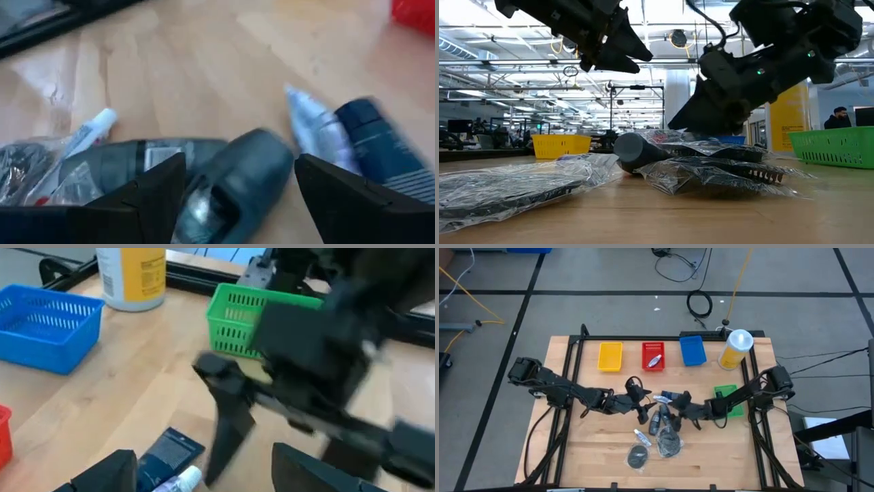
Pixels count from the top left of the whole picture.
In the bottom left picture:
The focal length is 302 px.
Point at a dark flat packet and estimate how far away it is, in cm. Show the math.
Pixel: (167, 454)
Edge pixels: (148, 450), (173, 476)
Apparent span = √((173 − 148)² + (476 − 450)²) = 36 px
Actual span ≈ 3.4 cm
Distance from the camera = focal length × actual span ÷ apparent span = 302 × 3.4 ÷ 36 = 28.5 cm
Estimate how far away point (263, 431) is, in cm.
32.7
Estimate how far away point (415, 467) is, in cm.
15.5
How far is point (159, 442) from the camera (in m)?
0.297
